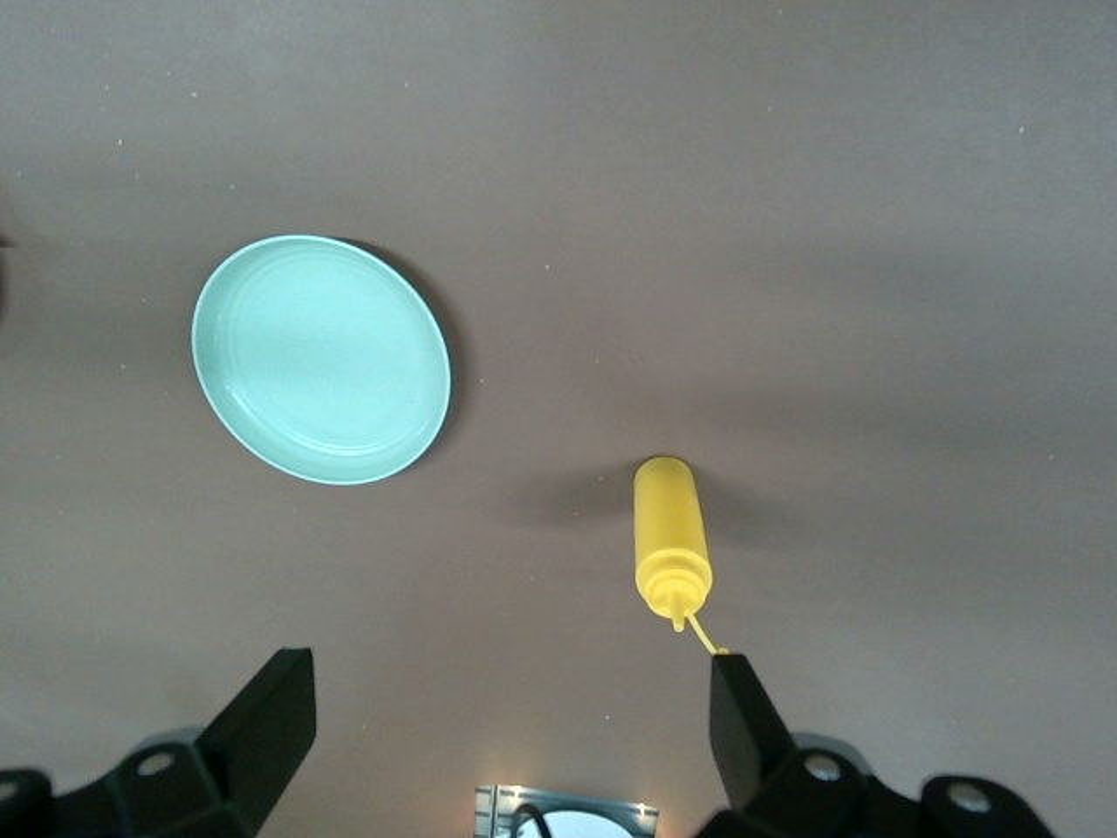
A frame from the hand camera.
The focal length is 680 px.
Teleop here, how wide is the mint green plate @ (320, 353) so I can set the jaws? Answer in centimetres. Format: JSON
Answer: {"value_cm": 19.8}
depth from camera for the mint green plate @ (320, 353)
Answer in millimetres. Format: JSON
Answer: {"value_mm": 522}
